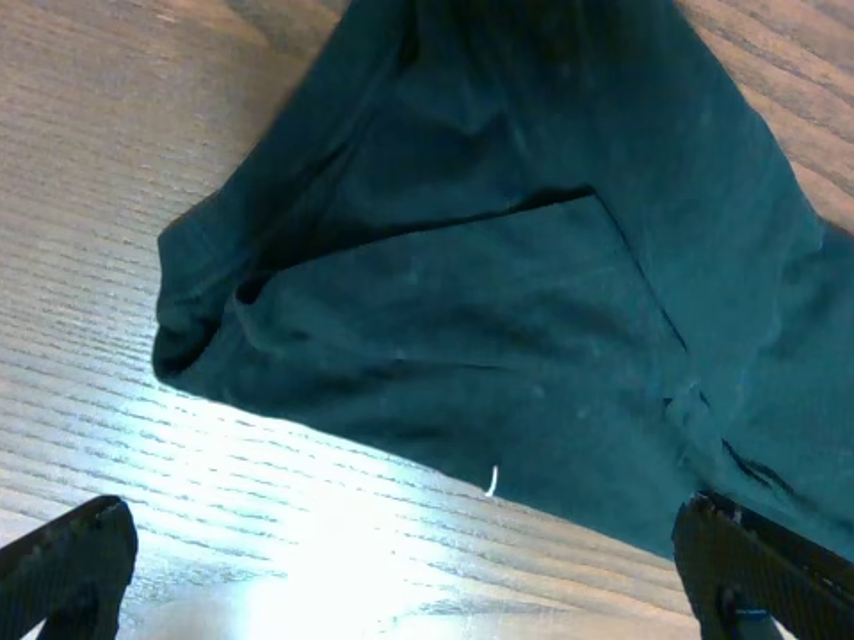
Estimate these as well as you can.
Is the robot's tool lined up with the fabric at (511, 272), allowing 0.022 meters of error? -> No
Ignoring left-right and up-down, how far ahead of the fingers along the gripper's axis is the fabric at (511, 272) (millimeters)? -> 126 millimeters
